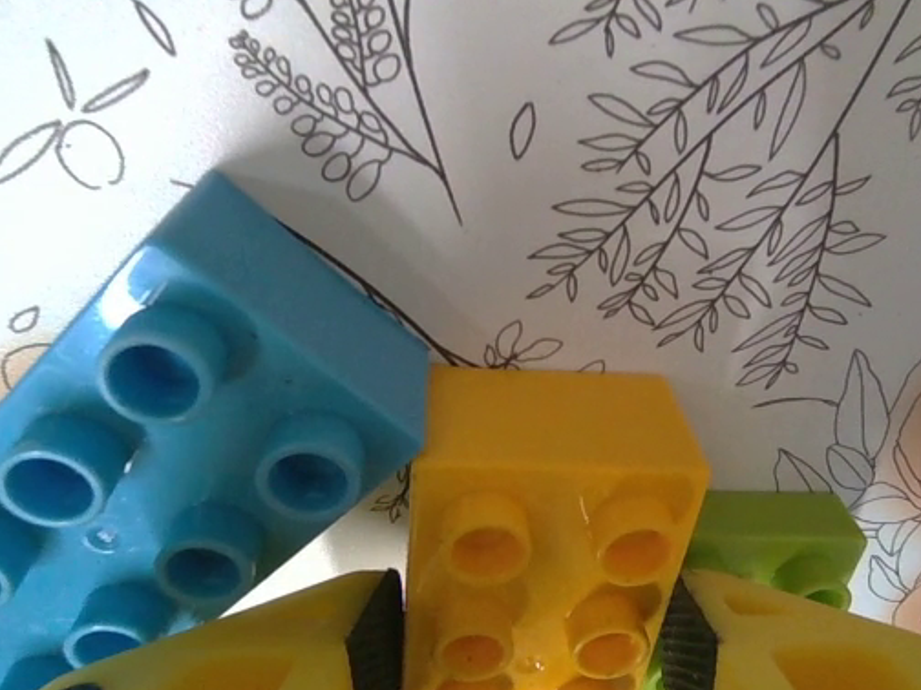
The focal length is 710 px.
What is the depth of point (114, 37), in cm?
6.7
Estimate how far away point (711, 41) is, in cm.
7.2
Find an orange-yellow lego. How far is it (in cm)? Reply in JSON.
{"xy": [549, 522], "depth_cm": 7.8}
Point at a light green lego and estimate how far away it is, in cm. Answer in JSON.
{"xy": [768, 550], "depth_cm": 9.6}
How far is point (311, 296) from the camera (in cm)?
7.2
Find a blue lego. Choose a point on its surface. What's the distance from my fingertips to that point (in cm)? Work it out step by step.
Where the fingertips would meet: at (531, 602), depth ≈ 9.4 cm
Blue lego: at (167, 451), depth ≈ 6.8 cm
Ahead = object depth - fingertip depth = 6.8 - 9.4 = -2.6 cm
Right of the fingertips ≈ -3.6 cm
Down from the fingertips ≈ -2.4 cm
Straight-line distance = √(ahead² + right² + down²) = √((-2.6)² + (-3.6)² + (-2.4)²) = 5.0 cm
